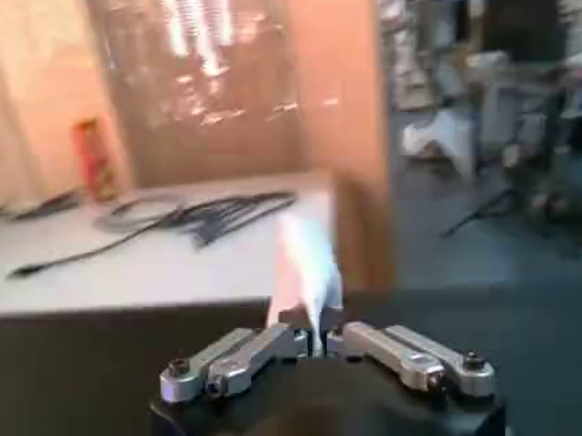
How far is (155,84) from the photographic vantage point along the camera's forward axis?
3.990ft

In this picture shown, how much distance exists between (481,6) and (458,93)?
165.3cm

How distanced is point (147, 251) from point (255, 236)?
194 mm

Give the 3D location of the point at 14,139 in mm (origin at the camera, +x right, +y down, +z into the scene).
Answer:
(-842, -239, 1352)

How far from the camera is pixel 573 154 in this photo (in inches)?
131.55

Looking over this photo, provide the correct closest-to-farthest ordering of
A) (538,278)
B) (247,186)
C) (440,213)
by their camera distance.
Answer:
(247,186) → (538,278) → (440,213)

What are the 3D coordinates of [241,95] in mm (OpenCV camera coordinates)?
(-136, -337, 1220)

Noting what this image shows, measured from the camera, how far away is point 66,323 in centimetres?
61.0

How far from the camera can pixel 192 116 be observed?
1248 mm

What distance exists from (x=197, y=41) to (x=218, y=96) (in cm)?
15.1

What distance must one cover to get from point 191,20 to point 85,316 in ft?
2.777

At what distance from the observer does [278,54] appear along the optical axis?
3.888ft

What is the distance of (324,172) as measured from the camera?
1.135 metres

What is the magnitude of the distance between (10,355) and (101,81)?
0.839 m

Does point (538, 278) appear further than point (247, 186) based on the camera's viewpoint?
Yes

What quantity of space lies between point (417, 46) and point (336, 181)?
7.020ft

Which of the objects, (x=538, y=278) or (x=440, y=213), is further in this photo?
(x=440, y=213)

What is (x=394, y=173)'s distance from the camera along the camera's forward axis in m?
3.565

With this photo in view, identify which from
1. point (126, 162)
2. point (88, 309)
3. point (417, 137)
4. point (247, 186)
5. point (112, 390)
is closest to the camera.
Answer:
point (112, 390)

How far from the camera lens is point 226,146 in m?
1.264

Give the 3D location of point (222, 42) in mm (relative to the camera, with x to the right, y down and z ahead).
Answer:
(-183, -468, 1181)

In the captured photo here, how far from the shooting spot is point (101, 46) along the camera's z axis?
1152 millimetres

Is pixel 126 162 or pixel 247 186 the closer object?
pixel 247 186
